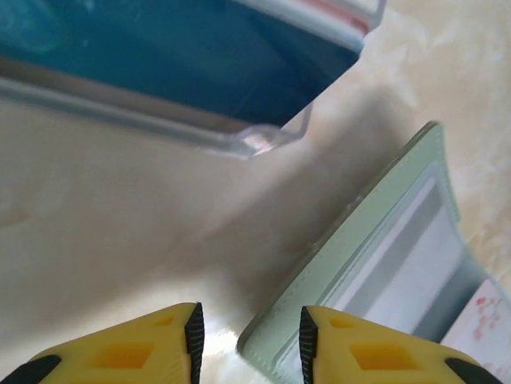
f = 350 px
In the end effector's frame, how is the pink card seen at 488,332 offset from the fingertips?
10.7 centimetres right, 5.4 centimetres down, 4.5 centimetres forward
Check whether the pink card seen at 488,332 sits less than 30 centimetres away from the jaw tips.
yes
